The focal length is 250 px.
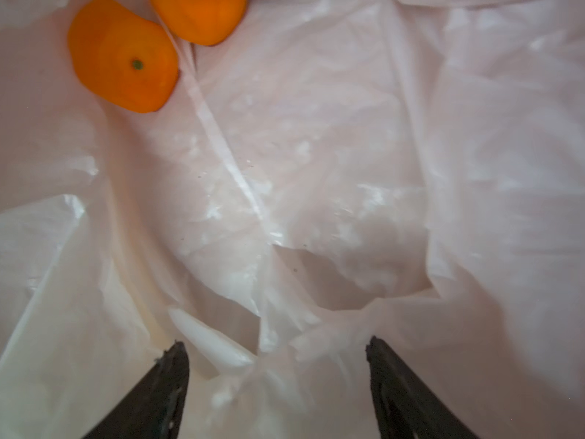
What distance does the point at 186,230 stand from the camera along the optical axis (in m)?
0.187

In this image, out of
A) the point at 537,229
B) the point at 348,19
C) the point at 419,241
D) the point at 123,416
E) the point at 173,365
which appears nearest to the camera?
the point at 123,416

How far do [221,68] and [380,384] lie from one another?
221 millimetres

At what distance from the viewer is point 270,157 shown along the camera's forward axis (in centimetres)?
17.2

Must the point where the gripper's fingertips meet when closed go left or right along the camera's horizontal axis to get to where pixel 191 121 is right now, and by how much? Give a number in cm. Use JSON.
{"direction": "left", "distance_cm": 7.9}

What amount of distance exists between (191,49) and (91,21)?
0.072 m

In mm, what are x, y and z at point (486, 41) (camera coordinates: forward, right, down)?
(137, 105, -91)

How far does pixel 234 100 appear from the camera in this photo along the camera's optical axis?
0.188m

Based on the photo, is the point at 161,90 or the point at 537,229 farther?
the point at 161,90

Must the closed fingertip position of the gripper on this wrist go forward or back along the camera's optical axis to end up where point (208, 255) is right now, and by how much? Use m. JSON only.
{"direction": "forward", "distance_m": 0.080}

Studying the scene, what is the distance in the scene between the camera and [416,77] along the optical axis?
0.146m

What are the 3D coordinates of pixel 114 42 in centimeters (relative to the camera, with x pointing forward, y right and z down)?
(17.8, -13.7, -12.7)

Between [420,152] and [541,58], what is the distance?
68 mm

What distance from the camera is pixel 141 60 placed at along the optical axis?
18.8 centimetres

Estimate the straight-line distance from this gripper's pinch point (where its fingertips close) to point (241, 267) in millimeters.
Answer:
78

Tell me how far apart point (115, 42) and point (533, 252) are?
0.932 ft

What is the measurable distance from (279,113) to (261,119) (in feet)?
0.048

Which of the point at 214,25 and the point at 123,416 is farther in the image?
the point at 214,25

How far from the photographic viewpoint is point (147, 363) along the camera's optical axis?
16.7cm

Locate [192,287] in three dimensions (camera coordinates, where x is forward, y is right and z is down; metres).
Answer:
(0.178, -0.075, 0.046)

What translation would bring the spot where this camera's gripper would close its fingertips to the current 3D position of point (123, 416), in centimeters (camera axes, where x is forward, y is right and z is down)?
(-3.6, -3.6, -0.2)

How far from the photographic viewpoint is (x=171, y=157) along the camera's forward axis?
20.3 cm

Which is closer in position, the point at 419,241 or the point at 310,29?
the point at 419,241

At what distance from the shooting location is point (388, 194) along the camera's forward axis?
0.143m

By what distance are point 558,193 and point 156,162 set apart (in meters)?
0.256

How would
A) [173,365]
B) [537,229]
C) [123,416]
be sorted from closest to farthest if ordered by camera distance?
1. [123,416]
2. [173,365]
3. [537,229]

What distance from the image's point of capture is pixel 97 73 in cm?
18.2
